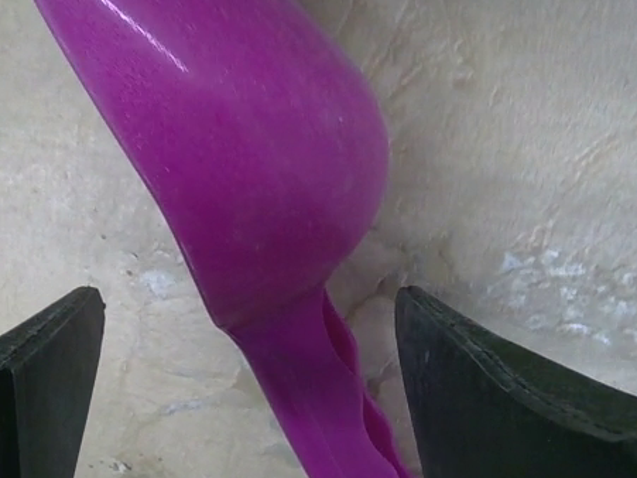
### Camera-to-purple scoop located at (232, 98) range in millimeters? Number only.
102

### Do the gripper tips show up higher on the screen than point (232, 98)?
no

